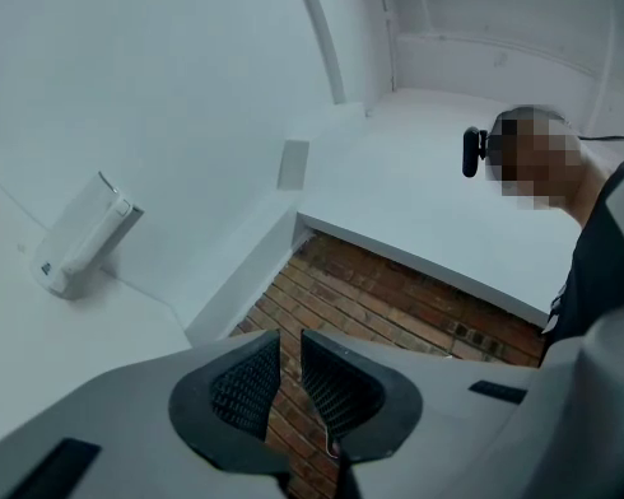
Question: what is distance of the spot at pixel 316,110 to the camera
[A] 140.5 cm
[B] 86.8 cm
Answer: B

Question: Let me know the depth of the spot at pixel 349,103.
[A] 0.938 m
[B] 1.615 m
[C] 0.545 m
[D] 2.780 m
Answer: A

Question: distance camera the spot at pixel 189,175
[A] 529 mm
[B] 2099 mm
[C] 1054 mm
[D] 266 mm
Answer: A

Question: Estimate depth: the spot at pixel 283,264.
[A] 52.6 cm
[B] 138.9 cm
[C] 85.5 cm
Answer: C

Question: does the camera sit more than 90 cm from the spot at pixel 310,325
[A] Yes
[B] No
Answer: B

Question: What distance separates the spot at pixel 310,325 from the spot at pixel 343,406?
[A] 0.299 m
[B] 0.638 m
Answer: B

